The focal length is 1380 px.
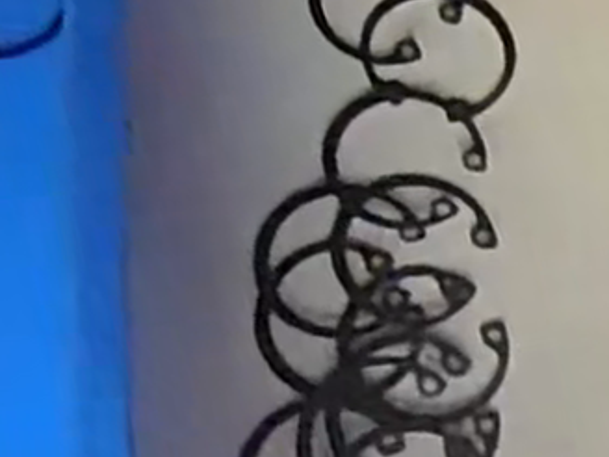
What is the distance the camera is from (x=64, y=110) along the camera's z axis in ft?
1.029

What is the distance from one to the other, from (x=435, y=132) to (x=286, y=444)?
0.266 ft

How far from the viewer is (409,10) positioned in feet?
1.066

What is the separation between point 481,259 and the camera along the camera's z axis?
300mm

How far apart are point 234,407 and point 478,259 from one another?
62mm

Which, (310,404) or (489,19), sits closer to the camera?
(310,404)

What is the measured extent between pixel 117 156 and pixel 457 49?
0.271 ft

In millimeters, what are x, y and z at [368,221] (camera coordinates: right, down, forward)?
(14, -1, 302)

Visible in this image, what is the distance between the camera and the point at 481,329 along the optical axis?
11.59 inches

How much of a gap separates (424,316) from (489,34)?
7.3cm

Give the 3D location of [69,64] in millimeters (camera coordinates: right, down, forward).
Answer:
(-54, -38, 316)

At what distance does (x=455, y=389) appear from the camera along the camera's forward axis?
288 mm

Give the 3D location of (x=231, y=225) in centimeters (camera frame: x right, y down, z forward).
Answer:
(-1.6, -0.1, 31.0)

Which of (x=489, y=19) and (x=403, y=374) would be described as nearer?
(x=403, y=374)

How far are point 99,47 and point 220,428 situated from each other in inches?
3.67

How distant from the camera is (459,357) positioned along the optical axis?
0.290 m

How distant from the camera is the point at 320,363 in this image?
0.289 metres

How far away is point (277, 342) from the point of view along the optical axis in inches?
11.44

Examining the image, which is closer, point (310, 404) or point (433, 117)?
point (310, 404)

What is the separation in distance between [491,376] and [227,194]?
0.072m

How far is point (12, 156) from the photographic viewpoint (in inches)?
12.22
